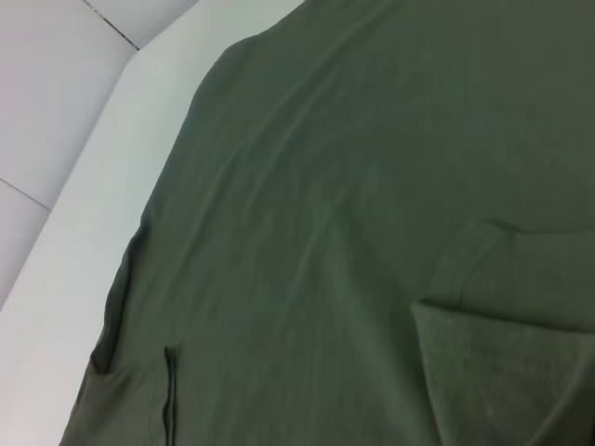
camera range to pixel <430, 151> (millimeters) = 343
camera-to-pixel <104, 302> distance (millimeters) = 549
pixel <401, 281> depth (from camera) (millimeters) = 298
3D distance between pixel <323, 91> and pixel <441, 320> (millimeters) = 271
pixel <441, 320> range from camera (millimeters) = 266
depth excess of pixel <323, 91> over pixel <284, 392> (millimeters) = 171
